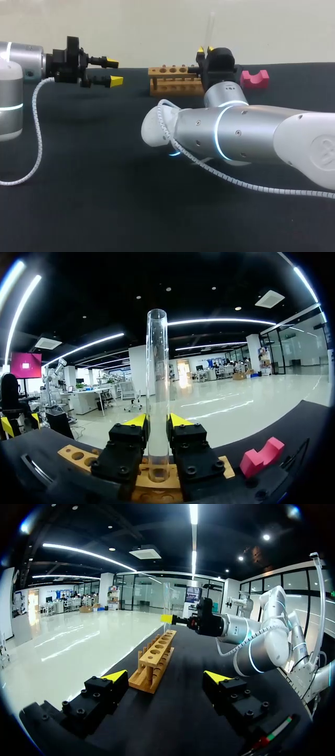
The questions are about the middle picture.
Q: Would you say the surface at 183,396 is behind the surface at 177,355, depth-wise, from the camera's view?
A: no
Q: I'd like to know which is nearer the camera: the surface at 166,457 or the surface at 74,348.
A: the surface at 166,457
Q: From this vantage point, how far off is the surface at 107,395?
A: approximately 3.62 m
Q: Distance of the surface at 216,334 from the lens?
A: approximately 4.95 m
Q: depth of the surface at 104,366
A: approximately 5.19 m
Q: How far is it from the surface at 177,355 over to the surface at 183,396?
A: approximately 2.26 m
